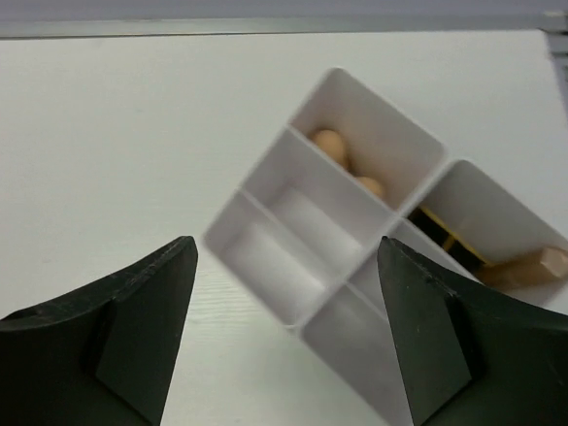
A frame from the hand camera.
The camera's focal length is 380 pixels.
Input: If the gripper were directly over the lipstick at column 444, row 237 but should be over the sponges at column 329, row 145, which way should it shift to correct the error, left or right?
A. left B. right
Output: A.
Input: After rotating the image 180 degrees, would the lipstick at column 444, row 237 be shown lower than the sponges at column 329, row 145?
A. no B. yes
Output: A.
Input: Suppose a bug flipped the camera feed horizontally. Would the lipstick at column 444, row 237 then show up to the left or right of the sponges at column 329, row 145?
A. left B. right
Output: A.
